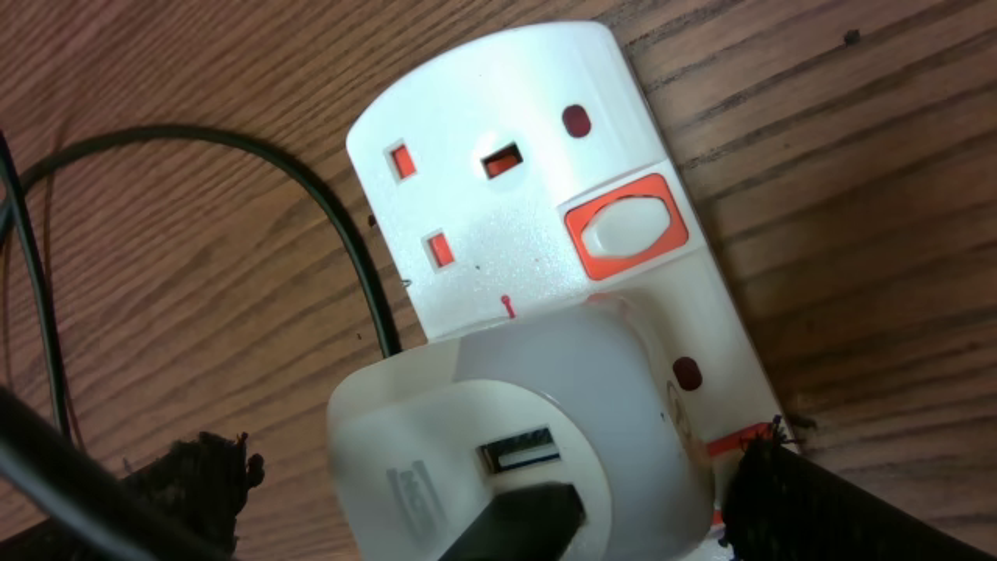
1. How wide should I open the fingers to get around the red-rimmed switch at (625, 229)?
21 millimeters
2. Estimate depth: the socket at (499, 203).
109 millimeters
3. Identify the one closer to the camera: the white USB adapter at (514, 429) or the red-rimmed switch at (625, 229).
The white USB adapter
